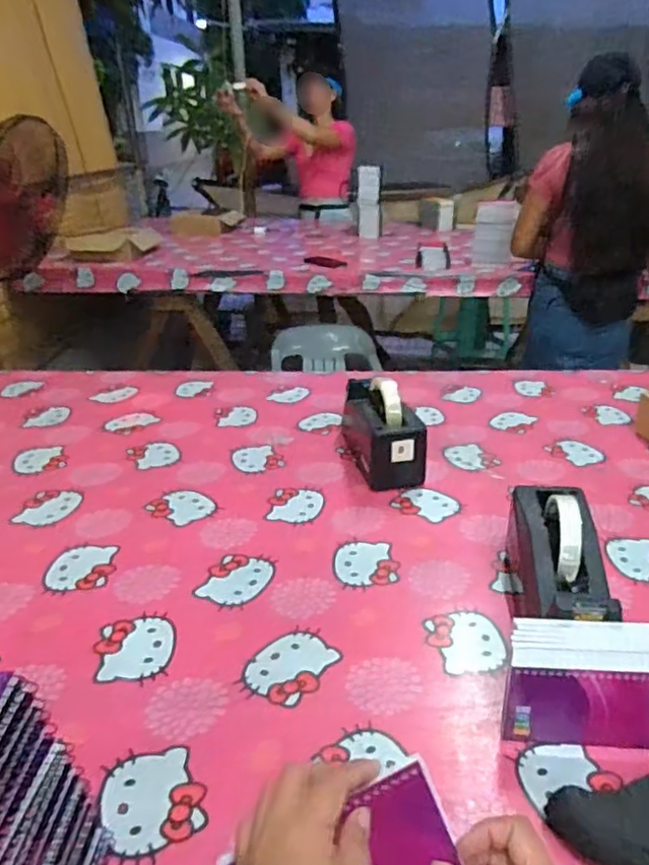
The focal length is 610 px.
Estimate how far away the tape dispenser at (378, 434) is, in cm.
90.0
